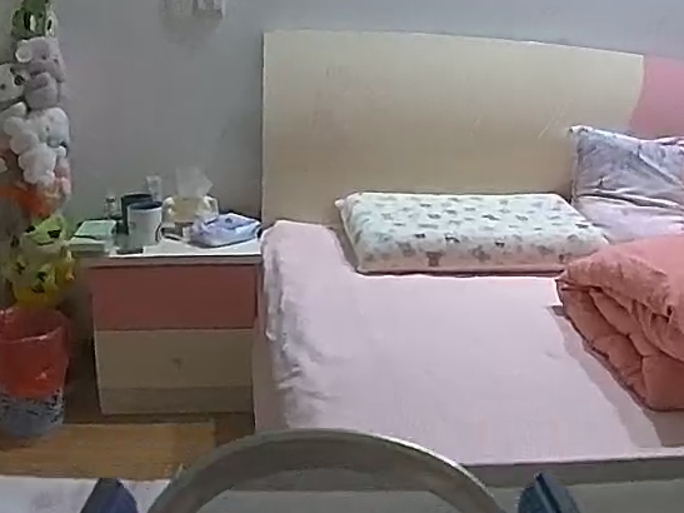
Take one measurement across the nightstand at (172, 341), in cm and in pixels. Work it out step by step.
Actual span ~ 46.5 cm
Endpoints: (171, 240), (173, 413)
Apparent span = sqrt((173 - 171)**2 + (413 - 240)**2) = 173 px
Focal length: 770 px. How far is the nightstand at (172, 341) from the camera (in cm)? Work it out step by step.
Depth = focal length * actual span / apparent span = 770 * 46.5 / 173 = 207.0 cm
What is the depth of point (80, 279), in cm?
201.6
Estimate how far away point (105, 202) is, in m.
2.183
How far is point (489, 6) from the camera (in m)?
2.139
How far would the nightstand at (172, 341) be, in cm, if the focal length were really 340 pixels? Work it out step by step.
Depth = focal length * actual span / apparent span = 340 * 46.5 / 173 = 91.4 cm
